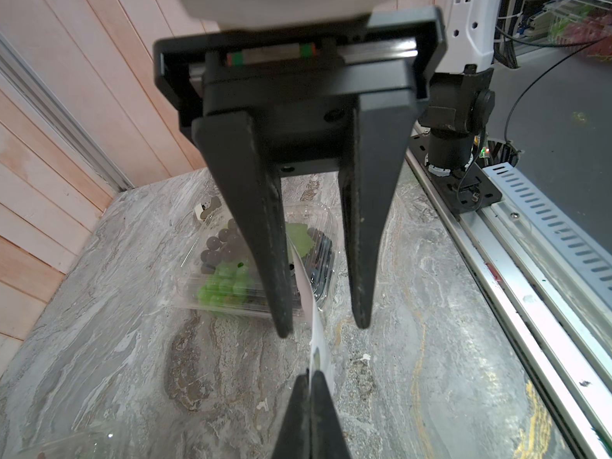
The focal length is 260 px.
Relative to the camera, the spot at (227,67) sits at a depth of 8.1 cm.
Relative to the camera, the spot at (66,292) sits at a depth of 49.7 cm.
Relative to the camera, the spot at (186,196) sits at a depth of 59.7 cm.
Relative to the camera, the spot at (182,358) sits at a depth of 34.0 cm.
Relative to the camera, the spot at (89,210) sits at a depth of 65.0 cm.
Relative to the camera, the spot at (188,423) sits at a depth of 28.7 cm.
